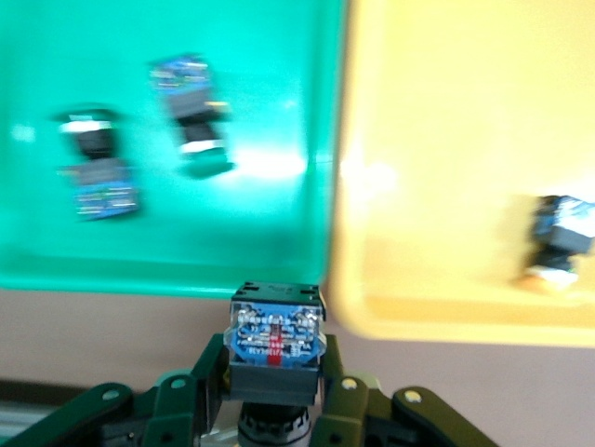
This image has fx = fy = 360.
* **the black-and-blue push-button switch at (276, 340) range from camera (millimetres):** 130
* **the spot at (578, 398) range from camera (millimetres):** 314
* **the spot at (481, 328) range from camera (millimetres):** 280
